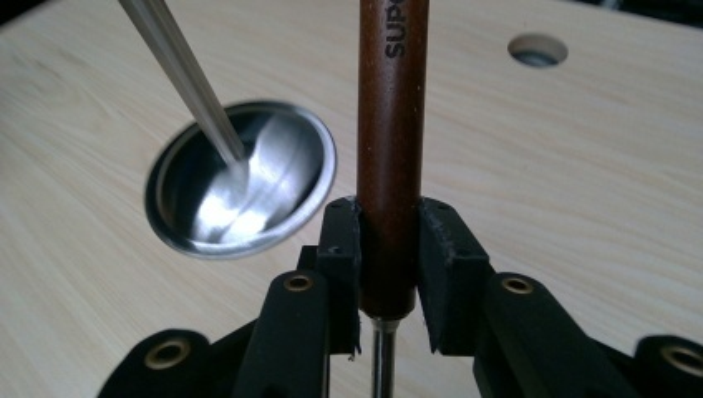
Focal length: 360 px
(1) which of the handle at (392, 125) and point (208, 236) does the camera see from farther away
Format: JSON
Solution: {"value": "point (208, 236)"}
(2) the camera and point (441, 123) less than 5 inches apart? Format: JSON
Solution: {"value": false}
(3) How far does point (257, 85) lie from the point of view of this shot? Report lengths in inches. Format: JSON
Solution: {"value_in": 12.8}
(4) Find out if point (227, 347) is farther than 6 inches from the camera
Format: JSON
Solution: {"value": false}
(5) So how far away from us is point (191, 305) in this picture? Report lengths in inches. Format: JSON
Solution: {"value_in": 8.7}
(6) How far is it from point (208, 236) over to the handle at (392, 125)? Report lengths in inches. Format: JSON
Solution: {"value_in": 7.7}
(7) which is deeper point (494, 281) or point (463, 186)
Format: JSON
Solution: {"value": "point (463, 186)"}
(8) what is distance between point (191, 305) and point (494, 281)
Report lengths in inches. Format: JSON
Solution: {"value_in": 8.0}
